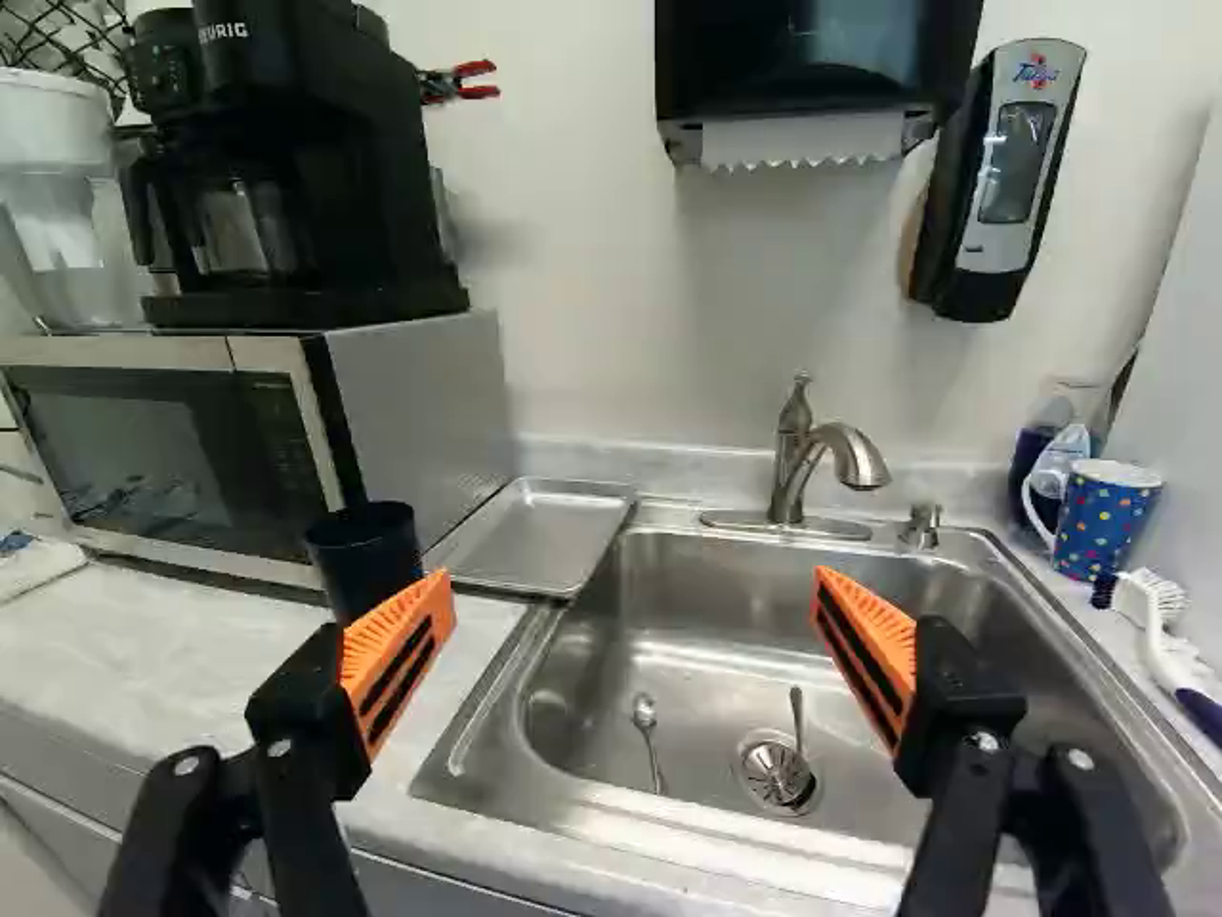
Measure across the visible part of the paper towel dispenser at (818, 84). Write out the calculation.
Physical span ≈ 29.4 cm
Endpoints: (657, 84), (963, 84)
Span in the image = 963 − 657 = 306 px
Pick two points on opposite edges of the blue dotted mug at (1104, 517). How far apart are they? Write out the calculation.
Physical span ≈ 13.9 cm
Endpoints: (1077, 460), (1125, 560)
Span in the image = √((1125 − 1077)² + (560 − 460)²) = 111 px
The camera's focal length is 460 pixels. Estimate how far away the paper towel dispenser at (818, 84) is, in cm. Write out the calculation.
Distance = focal length × physical span / span in the image = 460 × 29.4 / 306 = 44.2 cm
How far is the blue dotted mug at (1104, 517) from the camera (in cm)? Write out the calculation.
Distance = focal length × physical span / span in the image = 460 × 13.9 / 111 = 57.6 cm
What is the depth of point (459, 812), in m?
0.347
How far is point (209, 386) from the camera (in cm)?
45.9
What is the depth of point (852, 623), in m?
0.147
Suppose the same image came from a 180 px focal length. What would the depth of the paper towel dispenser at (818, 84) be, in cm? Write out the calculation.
Distance = focal length × physical span / span in the image = 180 × 29.4 / 306 = 17.3 cm
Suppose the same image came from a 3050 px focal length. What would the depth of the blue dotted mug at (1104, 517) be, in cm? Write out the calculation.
Distance = focal length × physical span / span in the image = 3050 × 13.9 / 111 = 381.9 cm
